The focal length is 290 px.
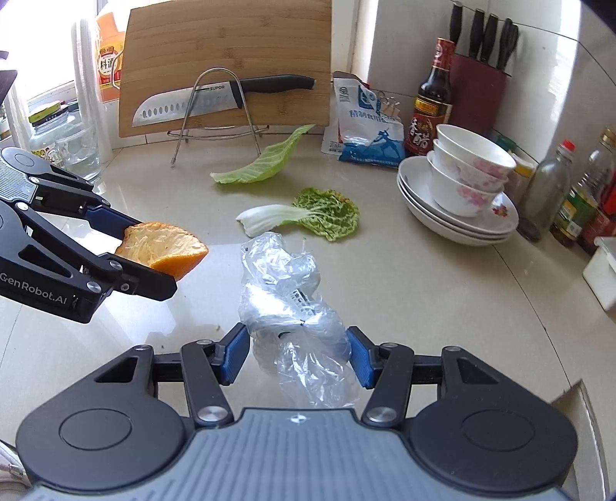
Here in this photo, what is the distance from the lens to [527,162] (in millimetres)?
340

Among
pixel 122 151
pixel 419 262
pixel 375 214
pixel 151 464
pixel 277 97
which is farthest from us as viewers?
pixel 122 151

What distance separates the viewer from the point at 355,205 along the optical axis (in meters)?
0.361

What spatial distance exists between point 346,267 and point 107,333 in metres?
0.236

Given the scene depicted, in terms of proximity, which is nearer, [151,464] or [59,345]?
[151,464]

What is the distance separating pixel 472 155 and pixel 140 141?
57.4 cm

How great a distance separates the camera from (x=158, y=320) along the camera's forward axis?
0.737 ft

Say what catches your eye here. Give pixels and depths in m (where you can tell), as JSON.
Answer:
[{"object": "white stalk", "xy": [308, 216], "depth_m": 0.324}, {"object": "pale green cabbage leaf", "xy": [262, 162], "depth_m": 0.378}, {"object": "crumpled clear plastic bag", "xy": [293, 308]}, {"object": "cutting board", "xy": [227, 58], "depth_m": 0.357}, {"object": "wire rack", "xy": [190, 106]}]

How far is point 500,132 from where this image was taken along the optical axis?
1.341 feet

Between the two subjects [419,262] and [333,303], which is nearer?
[333,303]

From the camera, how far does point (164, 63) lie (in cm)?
34.0

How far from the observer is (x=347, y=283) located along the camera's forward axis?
269 millimetres

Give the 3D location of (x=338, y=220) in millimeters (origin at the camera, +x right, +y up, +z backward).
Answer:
(45, 50, -322)

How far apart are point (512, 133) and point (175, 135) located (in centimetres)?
64.7

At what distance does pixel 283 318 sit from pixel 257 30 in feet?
1.514

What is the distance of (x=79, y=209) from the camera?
0.150 meters

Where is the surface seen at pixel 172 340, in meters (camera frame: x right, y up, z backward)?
(-0.104, -0.062, -0.213)

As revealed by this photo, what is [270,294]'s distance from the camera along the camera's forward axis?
0.420 ft
